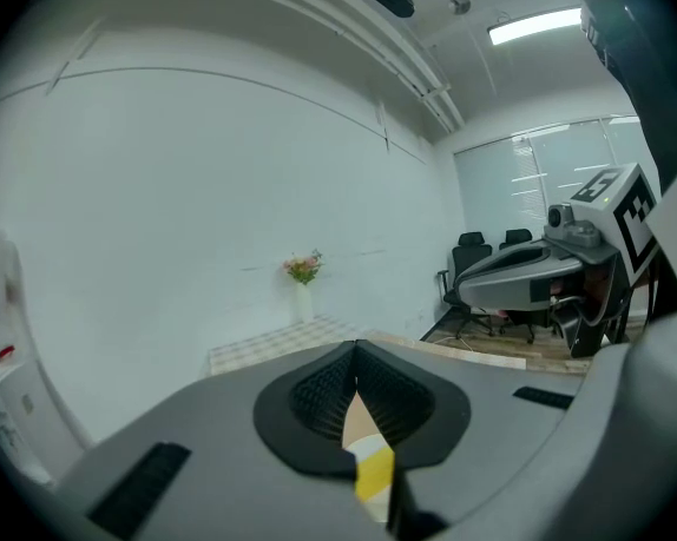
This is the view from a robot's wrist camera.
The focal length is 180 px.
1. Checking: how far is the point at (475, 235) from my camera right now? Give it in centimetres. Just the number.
186.0
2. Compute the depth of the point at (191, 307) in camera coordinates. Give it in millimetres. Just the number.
602
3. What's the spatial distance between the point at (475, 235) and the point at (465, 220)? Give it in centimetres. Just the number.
28.4
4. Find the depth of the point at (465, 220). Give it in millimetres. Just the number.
2027
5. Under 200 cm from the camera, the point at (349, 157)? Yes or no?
Yes.
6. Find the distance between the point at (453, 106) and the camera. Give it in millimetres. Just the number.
1346
